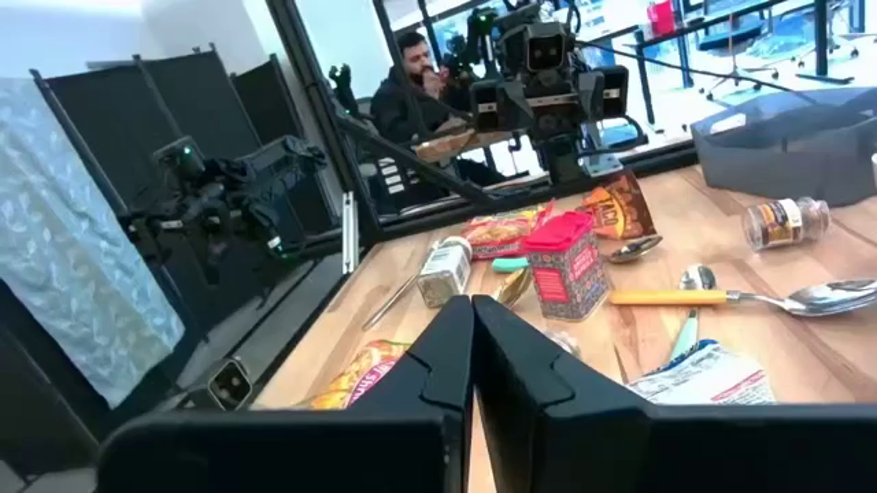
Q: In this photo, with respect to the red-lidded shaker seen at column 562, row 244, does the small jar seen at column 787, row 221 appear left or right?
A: Right.
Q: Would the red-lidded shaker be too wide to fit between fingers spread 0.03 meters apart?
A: Yep.
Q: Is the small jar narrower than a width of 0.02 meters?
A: Nope.
